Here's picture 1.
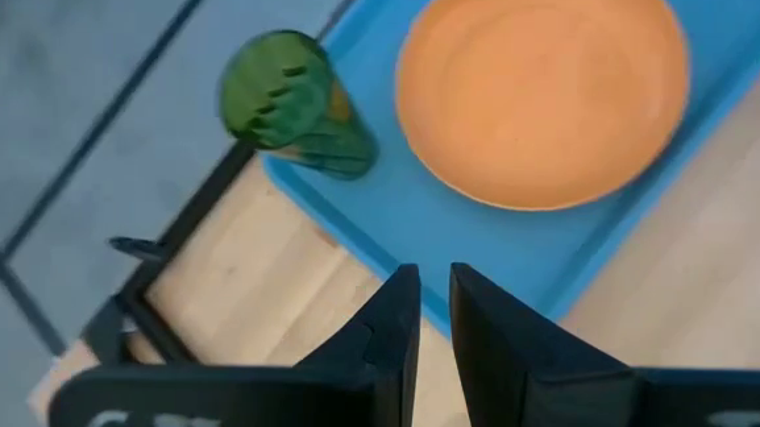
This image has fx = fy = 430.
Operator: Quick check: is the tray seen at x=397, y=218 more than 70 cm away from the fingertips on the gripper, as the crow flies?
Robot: no
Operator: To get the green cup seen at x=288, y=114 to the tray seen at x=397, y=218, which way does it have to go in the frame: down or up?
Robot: down
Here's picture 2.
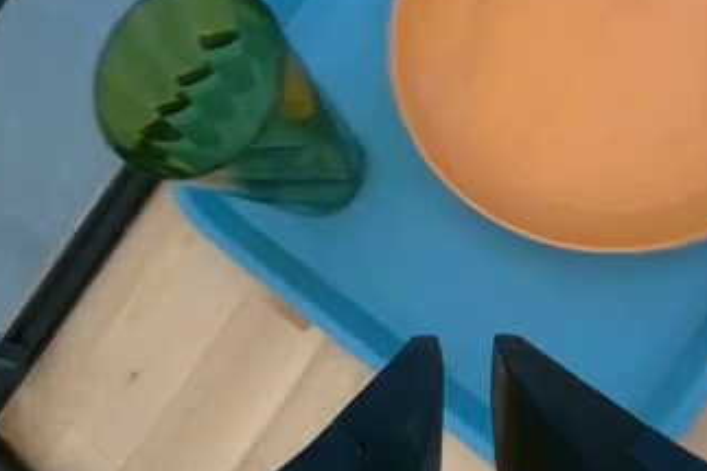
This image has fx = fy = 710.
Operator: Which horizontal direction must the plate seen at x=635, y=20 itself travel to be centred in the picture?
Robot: left
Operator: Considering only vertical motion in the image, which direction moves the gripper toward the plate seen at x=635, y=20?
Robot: up
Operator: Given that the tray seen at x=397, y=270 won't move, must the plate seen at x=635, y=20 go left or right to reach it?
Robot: left
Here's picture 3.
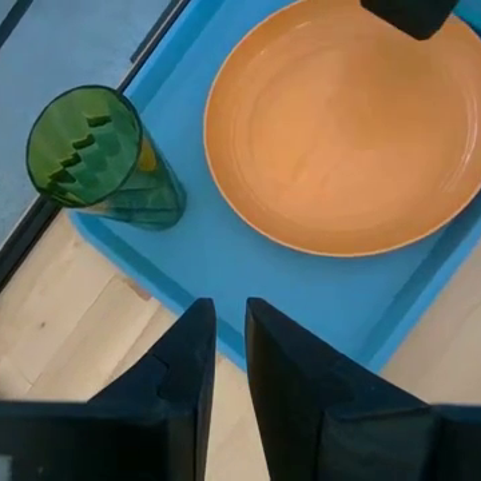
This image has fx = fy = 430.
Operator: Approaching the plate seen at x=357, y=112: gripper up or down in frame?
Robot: up
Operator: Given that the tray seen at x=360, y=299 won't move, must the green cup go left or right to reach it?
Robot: right
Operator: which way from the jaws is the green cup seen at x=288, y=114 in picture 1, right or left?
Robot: left
